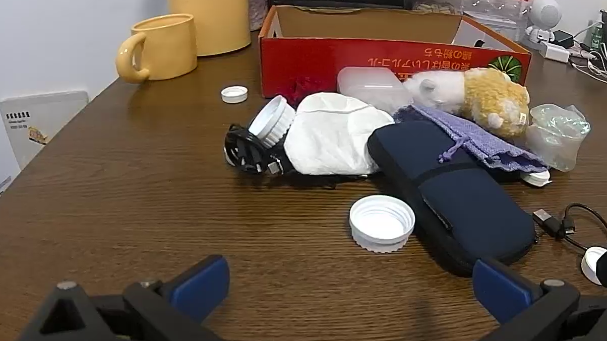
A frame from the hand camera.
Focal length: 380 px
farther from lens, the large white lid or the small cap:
small cap
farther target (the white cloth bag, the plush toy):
plush toy
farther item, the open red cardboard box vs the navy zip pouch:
open red cardboard box
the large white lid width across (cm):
4
